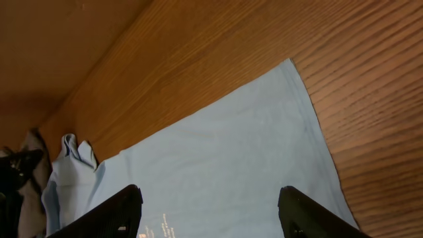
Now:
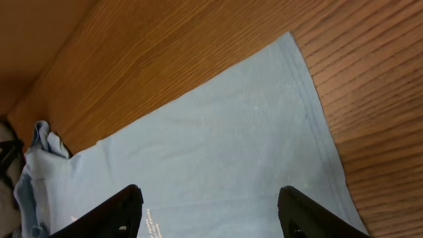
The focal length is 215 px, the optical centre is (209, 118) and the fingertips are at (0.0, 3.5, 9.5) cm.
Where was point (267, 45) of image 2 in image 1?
[271, 69]
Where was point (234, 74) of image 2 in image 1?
[243, 93]
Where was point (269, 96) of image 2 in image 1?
[273, 112]
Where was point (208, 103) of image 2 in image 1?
[220, 118]
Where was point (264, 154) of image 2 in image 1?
[268, 164]
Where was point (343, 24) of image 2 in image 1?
[335, 52]
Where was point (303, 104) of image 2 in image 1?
[302, 119]
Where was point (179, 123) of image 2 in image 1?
[193, 136]
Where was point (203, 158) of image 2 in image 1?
[213, 167]
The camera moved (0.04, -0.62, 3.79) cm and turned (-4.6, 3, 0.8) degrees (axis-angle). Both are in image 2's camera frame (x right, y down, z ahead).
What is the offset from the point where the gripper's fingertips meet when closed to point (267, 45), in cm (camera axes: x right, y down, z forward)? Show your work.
Same point in image 1: (271, 69)
Lens distortion: small
Corrected for the turn = (271, 69) rotated by (4.6, -3, -0.8) degrees = (259, 50)
Disparity in x = 259 - 267 = -8 px, too small to triangulate
Depth by eye ≈ 23.3 cm
Right of the camera = (x - centre x) * depth / focal length = (267 - 209) * 23.3 / 215 = 6.3 cm
Down from the camera = (y - centre y) * depth / focal length = (45 - 118) * 23.3 / 215 = -7.9 cm
From the fingertips = (right, down, depth) - fingertips = (6.3, -7.9, 23.3) - (0.0, 3.5, 9.5) = (6.3, -11.4, 13.8) cm
Would closing now pinch that exact spot? no
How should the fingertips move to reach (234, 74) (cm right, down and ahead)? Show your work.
Same point in image 1: (243, 93)
Lens distortion: small
Corrected for the turn = (243, 93) rotated by (4.6, -3, -0.8) degrees = (231, 75)
Disparity in x = 231 - 234 = -3 px, too small to triangulate
Depth by eye ≈ 25.2 cm
Right of the camera = (x - centre x) * depth / focal length = (234 - 209) * 25.2 / 215 = 2.9 cm
Down from the camera = (y - centre y) * depth / focal length = (74 - 118) * 25.2 / 215 = -5.2 cm
From the fingertips = (right, down, depth) - fingertips = (2.9, -5.2, 25.2) - (0.0, 3.5, 9.5) = (2.9, -8.7, 15.7) cm
Would closing now pinch that exact spot? no
